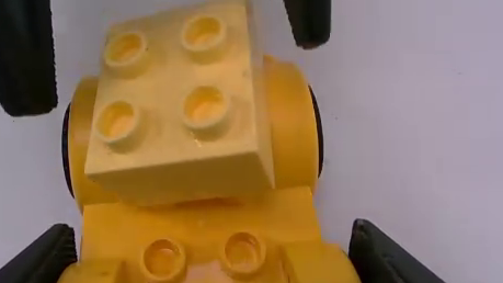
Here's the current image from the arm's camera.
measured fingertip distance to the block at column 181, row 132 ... 0.033 m
